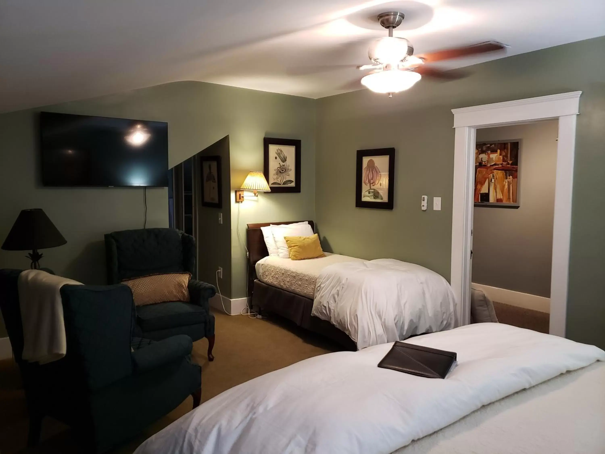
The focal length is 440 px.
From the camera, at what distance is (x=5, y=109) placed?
11.2ft

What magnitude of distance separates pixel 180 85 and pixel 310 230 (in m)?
2.12

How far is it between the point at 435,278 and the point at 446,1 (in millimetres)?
2280

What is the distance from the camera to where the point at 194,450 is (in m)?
1.34

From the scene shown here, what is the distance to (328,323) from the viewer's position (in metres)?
3.93

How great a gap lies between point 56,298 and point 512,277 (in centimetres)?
497

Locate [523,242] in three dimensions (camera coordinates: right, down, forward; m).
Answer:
(2.61, 0.19, 5.25)

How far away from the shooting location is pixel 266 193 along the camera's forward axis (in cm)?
513

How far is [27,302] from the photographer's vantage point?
2.25 metres

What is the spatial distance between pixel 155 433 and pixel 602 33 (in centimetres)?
382

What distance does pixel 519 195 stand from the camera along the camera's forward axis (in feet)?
17.2

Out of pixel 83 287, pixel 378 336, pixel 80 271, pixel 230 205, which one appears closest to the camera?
pixel 83 287

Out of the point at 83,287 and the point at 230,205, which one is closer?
the point at 83,287

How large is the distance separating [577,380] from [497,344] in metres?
0.33

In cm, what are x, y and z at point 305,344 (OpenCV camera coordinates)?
(3, 109, 415)

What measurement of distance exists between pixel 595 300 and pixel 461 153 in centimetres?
155

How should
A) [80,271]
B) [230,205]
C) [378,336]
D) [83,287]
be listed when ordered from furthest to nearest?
[230,205] > [80,271] > [378,336] > [83,287]

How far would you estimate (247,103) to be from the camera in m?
4.89

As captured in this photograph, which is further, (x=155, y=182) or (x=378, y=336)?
(x=155, y=182)

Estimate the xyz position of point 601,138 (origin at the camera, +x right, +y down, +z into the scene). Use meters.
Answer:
(2.08, -0.62, 3.10)

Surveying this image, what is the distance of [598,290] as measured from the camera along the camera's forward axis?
125 inches

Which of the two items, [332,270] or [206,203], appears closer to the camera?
[332,270]

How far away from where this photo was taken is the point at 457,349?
6.46 feet
